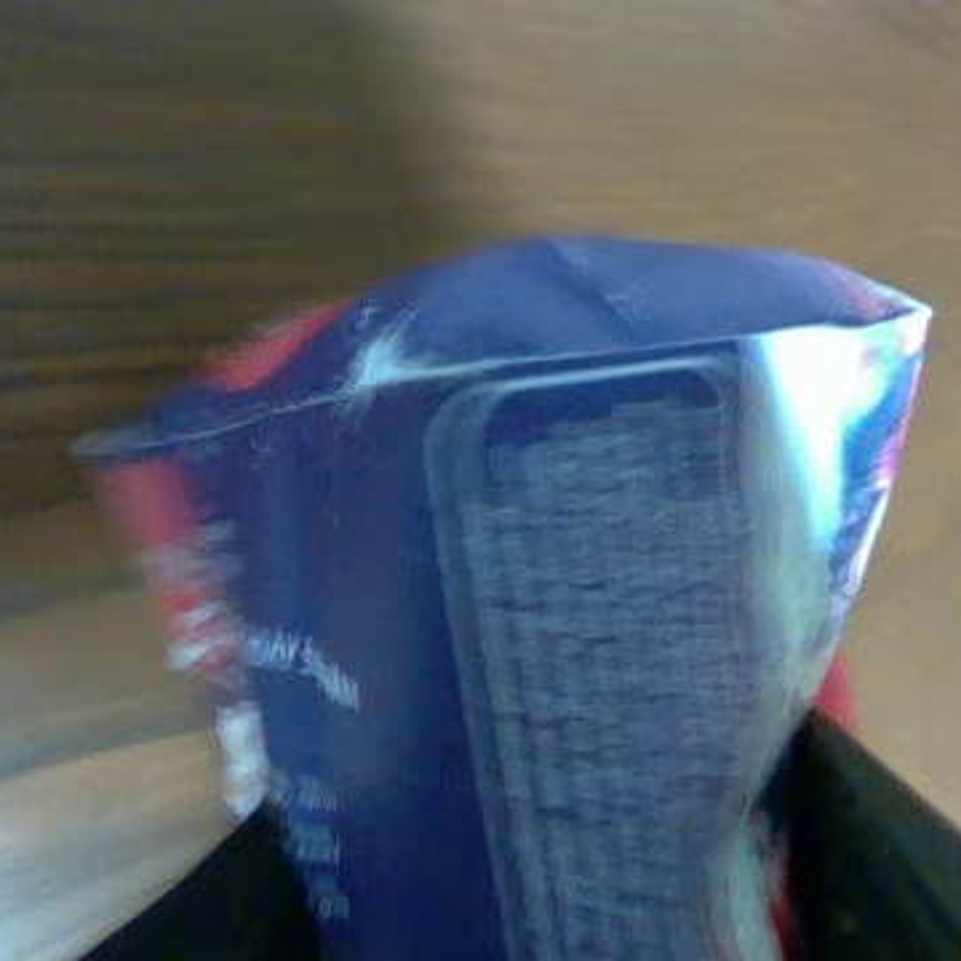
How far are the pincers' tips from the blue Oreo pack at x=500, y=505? 42 millimeters from the fingertips.
